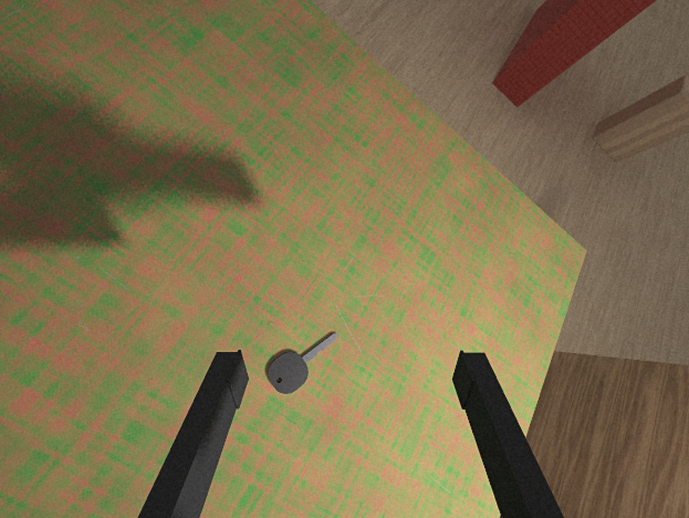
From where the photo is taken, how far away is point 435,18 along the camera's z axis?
1512mm

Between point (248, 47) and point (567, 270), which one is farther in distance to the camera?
point (567, 270)

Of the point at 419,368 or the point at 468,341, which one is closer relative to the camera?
the point at 419,368

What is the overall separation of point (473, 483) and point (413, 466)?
0.063m

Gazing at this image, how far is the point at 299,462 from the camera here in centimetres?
21.5

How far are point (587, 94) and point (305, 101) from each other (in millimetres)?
2337

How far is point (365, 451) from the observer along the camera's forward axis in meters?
0.231

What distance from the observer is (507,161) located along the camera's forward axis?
1.489 m

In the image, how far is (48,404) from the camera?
0.588 ft

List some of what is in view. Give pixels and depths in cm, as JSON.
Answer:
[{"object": "key", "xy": [293, 368], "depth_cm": 22.3}]

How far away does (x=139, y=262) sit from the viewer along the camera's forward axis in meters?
0.207

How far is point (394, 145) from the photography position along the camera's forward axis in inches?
11.55

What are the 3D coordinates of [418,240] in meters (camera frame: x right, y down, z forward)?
(0.070, -0.017, 0.282)

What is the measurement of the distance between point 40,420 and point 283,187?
213 mm

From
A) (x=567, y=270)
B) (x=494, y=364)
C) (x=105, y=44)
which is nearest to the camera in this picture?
(x=105, y=44)

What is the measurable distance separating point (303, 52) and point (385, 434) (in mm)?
343

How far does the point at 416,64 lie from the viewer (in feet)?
4.639

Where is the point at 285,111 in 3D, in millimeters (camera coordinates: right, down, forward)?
(-51, -129, 263)
